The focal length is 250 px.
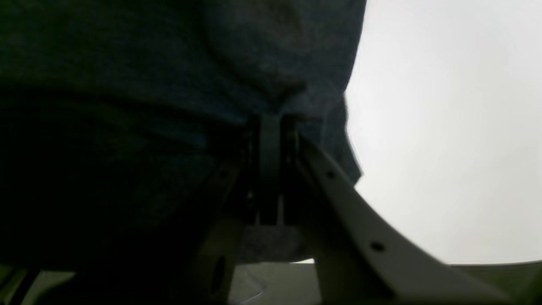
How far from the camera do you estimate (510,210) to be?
0.204 metres

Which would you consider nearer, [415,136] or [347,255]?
[347,255]

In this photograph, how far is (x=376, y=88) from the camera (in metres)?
0.156

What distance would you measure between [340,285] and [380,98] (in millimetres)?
127

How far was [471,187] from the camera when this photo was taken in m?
0.191

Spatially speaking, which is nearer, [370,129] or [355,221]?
[355,221]

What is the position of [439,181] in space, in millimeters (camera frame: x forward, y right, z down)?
(185, 127, 22)

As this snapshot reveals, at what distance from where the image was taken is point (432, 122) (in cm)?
16.8

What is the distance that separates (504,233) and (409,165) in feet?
0.410

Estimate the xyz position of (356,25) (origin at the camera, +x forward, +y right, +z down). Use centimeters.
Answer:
(13.9, 4.8, -7.0)

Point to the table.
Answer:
[440,129]

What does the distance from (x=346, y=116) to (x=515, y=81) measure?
12.1cm

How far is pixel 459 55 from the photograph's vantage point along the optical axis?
0.509 feet

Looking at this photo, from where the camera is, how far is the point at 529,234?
8.51 inches

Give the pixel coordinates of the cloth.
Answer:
(142, 60)

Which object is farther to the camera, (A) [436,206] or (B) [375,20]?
(A) [436,206]

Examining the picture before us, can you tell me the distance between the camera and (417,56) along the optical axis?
152mm

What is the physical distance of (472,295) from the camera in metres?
0.044

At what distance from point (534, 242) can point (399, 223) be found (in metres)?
0.146
